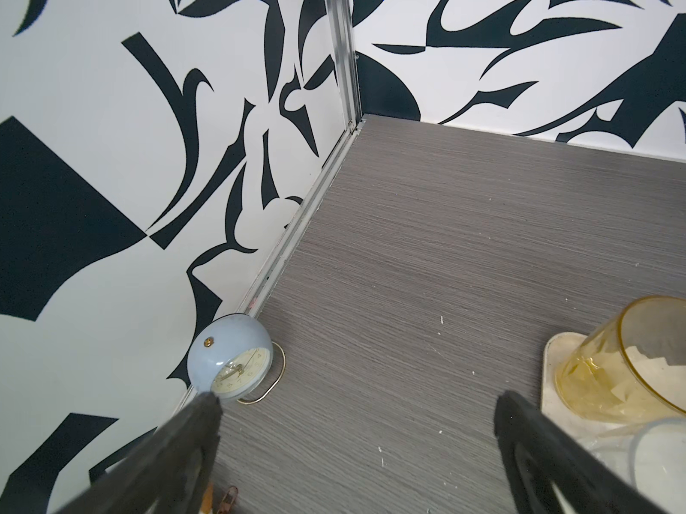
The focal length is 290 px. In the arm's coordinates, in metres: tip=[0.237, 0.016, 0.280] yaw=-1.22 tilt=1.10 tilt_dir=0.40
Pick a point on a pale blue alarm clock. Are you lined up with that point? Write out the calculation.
Pale blue alarm clock: at (231, 348)
Spot straight below the gripper: (375, 453)
Offset right in the image ≈ -0.141 m
Offset up in the image ≈ 0.080 m
Image right, in the arm's axes = (cos(yaw), sin(yaw)) = (cos(-1.22), sin(-1.22)) = (0.344, -0.939)
Image up, in the arm's axes = (-sin(yaw), cos(yaw)) = (0.939, 0.344)
Move = offset right * image right + offset up * image up = -0.141 * (0.344, -0.939) + 0.080 * (0.939, 0.344) = (0.027, 0.160) m
New position = tip + move = (0.237, 0.016) + (0.027, 0.160) = (0.264, 0.176) m
Length of the move = sqrt(0.027^2 + 0.160^2) = 0.162 m
Lined up (within 0.02 m)? 0.162 >= 0.02, so no
